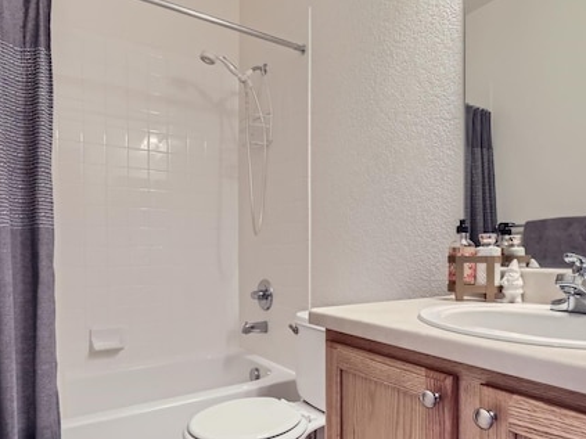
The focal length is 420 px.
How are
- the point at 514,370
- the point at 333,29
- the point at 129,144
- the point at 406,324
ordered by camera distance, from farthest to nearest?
the point at 129,144
the point at 333,29
the point at 406,324
the point at 514,370

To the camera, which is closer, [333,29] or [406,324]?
[406,324]

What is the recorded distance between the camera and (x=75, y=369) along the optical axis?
189 centimetres

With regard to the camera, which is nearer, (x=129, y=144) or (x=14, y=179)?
(x=14, y=179)

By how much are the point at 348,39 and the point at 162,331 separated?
162 centimetres

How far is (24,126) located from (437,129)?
1411mm

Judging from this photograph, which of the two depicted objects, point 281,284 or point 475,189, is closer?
point 475,189

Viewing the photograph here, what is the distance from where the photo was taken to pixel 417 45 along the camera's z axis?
134cm

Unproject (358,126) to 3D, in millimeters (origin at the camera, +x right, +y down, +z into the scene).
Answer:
(243, -339, 1558)

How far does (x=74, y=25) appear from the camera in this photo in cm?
202

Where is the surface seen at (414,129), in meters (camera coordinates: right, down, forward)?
(0.39, -0.28, 1.34)

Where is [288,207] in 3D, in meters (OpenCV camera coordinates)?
(-0.02, -0.05, 1.96)

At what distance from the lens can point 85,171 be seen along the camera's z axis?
6.54 feet

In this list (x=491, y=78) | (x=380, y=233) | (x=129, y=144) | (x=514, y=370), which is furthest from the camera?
(x=129, y=144)

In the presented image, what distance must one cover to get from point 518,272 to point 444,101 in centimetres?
56

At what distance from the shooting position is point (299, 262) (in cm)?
188

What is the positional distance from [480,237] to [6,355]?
1.47 meters

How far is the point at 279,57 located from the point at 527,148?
4.40ft

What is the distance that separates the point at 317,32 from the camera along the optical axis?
182 cm

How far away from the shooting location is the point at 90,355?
1938 mm

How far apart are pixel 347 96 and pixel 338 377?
1.12m

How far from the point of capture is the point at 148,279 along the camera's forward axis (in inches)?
83.6

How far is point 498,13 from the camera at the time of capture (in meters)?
1.18
